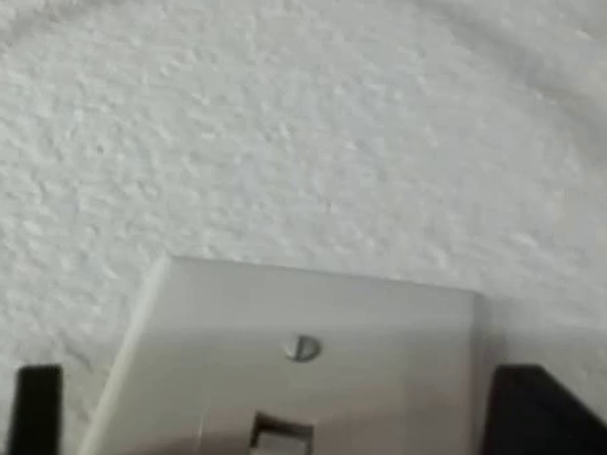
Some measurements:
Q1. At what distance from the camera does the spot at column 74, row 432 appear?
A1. 17.6 centimetres

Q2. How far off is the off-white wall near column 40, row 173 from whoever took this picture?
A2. 25.0 centimetres

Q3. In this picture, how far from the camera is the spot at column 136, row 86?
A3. 29.1 centimetres

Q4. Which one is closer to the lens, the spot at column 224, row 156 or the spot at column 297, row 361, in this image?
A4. The spot at column 297, row 361

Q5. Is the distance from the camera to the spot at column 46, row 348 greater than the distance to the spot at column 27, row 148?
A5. No

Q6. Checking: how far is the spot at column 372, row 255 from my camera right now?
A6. 22.7 centimetres

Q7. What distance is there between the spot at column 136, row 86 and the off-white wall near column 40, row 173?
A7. 5.2 centimetres

